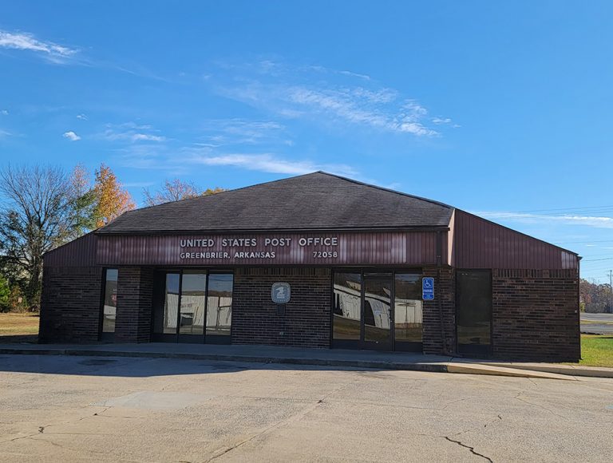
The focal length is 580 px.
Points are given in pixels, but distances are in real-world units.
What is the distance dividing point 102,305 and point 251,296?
5.31 m

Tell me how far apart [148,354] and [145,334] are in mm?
3407

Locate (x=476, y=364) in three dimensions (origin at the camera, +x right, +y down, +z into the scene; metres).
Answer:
(4.23, 3.32, 14.37)

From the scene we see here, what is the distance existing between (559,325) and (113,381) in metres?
11.7

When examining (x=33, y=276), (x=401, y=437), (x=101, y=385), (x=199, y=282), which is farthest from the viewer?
(x=33, y=276)

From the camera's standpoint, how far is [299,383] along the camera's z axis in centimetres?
1120

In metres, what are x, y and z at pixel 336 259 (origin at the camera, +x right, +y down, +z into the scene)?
(0.84, 0.80, 16.19)

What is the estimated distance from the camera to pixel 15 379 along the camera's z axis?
37.7 ft

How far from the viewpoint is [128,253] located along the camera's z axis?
1797 centimetres

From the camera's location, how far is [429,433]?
7133 mm

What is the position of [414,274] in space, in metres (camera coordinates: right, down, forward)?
(3.19, 1.26, 17.00)

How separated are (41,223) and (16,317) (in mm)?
10799

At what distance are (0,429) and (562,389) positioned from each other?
9.79 metres

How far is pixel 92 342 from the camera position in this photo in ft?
63.5

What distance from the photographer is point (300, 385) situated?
11.0m

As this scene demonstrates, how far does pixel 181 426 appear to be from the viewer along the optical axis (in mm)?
7297

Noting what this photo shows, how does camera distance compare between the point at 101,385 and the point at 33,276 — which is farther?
the point at 33,276

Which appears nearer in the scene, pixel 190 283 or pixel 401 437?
pixel 401 437

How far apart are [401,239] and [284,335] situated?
4897 mm

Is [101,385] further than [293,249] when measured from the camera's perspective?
No

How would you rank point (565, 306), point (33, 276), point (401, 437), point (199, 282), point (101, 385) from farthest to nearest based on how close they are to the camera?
point (33, 276) → point (199, 282) → point (565, 306) → point (101, 385) → point (401, 437)

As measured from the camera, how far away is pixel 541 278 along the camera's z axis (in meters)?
16.2

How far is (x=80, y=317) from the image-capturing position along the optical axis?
19594mm
